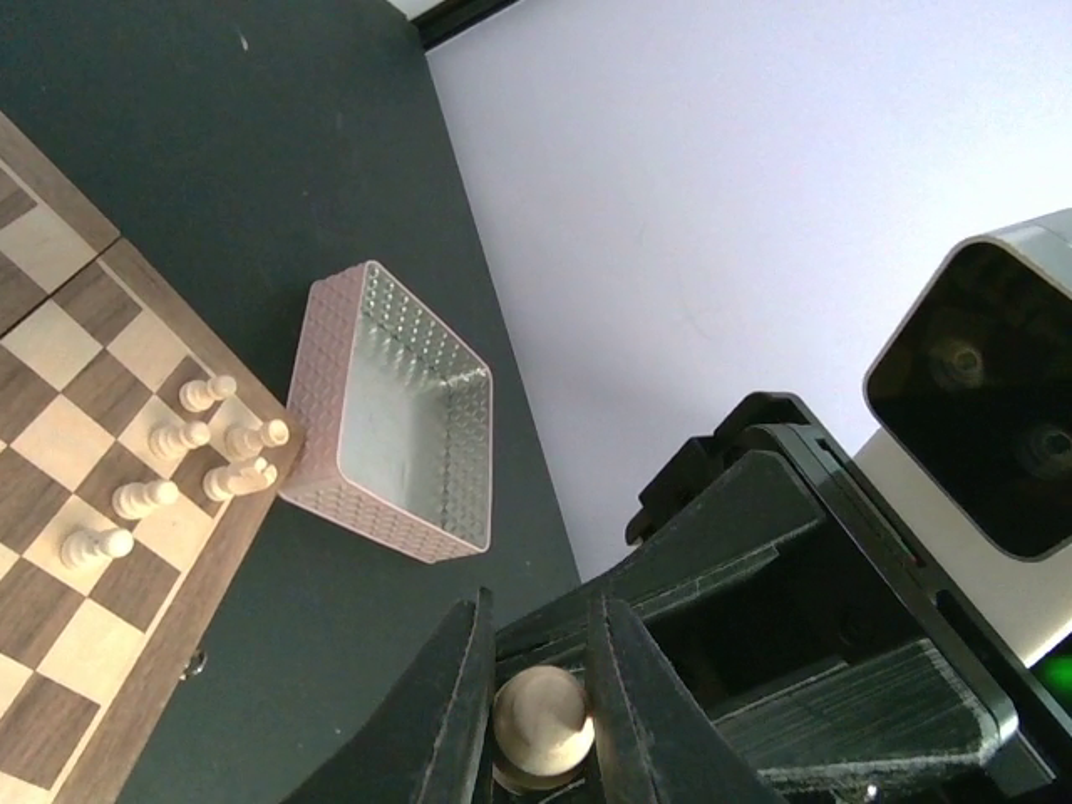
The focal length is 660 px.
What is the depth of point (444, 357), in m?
0.570
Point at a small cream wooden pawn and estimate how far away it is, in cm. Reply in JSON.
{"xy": [198, 394], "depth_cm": 32.1}
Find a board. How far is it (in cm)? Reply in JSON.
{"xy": [103, 344], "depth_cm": 29.4}
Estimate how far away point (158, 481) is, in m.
0.276
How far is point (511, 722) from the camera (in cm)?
8.2
